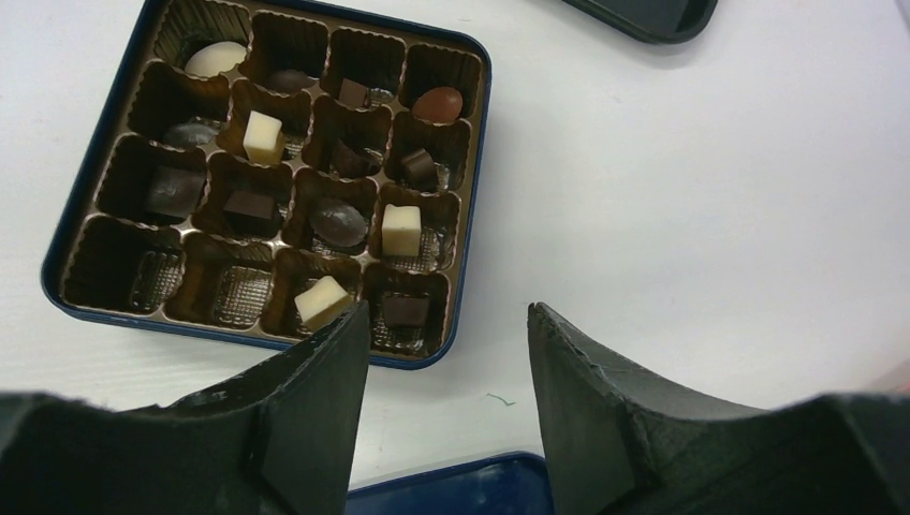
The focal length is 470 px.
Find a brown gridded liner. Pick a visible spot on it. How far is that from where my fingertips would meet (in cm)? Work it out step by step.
Where the fingertips would meet: at (447, 311), depth ≈ 15.0 cm
Brown gridded liner: at (188, 274), depth ≈ 22.5 cm
Forward = object depth - fingertip depth = 22.5 - 15.0 = 7.5 cm
Right of the fingertips ≈ -12.7 cm
Down from the fingertips ≈ -0.9 cm
Straight-line distance = √(forward² + right² + down²) = √(7.5² + (-12.7)² + (-0.9)²) = 14.8 cm
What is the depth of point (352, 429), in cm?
12.0
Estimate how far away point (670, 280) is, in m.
0.300
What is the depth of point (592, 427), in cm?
8.1
